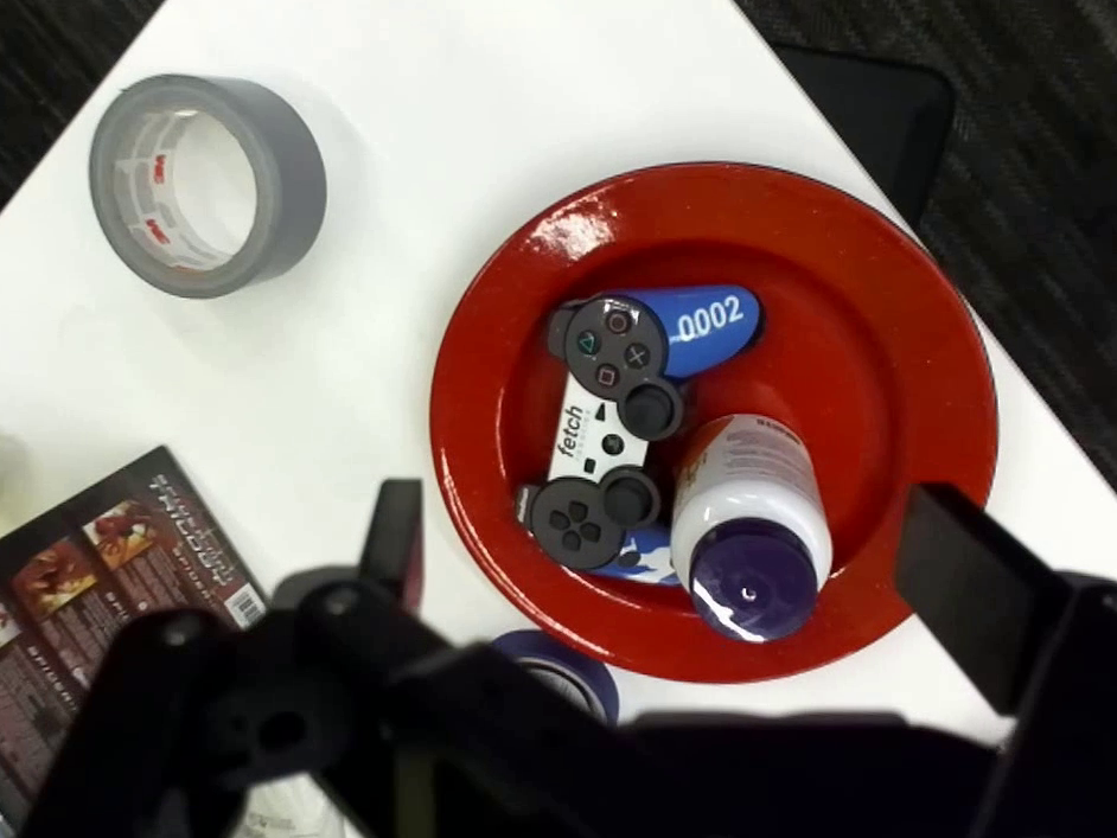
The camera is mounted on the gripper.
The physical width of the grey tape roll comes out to 111 mm.
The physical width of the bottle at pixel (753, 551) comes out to 62 mm.
